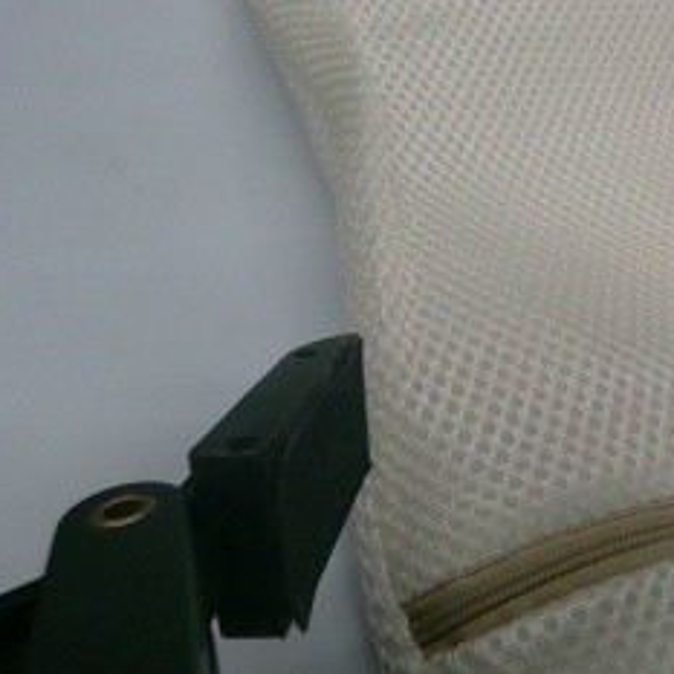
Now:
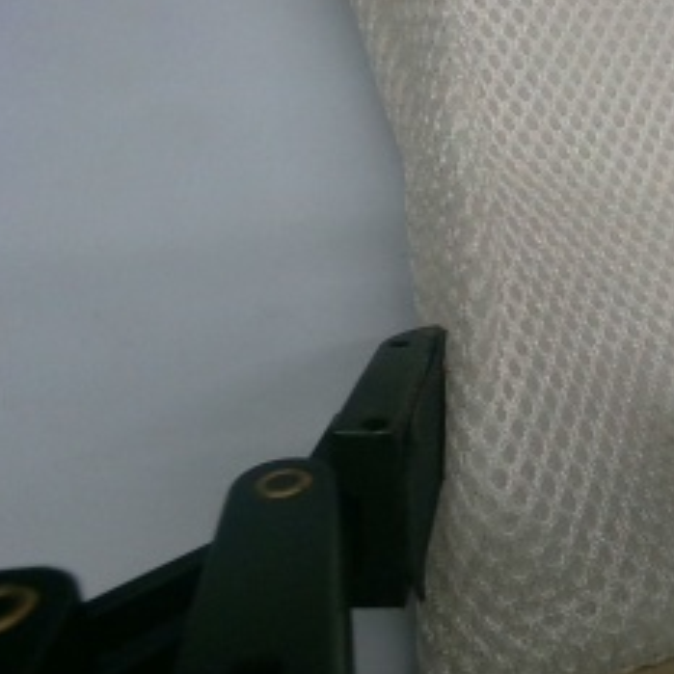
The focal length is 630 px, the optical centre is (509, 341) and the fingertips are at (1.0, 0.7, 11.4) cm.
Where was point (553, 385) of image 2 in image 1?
[482, 389]
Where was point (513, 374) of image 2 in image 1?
[436, 381]
